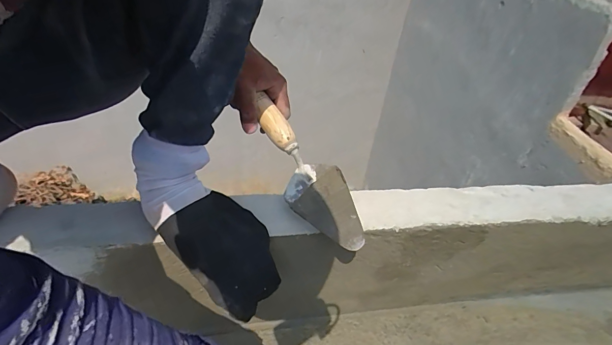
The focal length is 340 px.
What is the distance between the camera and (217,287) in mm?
409

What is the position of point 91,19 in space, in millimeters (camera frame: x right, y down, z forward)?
(-209, -148, 331)

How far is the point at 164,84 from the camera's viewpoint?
336mm

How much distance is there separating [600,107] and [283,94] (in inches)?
94.69

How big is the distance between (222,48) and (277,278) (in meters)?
0.281

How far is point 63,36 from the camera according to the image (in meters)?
0.338

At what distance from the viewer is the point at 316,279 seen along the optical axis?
539 mm

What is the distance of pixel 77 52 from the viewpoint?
35.7 centimetres

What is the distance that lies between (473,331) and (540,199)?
0.862 ft

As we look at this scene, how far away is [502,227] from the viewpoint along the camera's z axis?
521 millimetres

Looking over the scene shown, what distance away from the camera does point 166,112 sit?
1.157ft

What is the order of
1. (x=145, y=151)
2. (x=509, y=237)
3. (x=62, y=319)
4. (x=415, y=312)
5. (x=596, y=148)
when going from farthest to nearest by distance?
(x=596, y=148) → (x=415, y=312) → (x=509, y=237) → (x=145, y=151) → (x=62, y=319)

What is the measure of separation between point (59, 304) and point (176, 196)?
189mm

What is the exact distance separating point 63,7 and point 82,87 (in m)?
0.106

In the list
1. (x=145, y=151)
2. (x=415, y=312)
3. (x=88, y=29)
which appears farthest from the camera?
(x=415, y=312)

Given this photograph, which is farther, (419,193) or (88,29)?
(419,193)

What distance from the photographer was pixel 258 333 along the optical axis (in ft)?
1.942

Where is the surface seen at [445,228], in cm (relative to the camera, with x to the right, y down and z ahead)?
(20.7, 8.4, 50.7)

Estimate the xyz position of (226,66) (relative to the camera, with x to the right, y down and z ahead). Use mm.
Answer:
(-82, -109, 352)

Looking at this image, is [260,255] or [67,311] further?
[260,255]

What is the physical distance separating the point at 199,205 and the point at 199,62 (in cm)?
18.4

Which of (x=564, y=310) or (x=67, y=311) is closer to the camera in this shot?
(x=67, y=311)

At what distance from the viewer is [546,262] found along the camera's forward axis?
601 millimetres
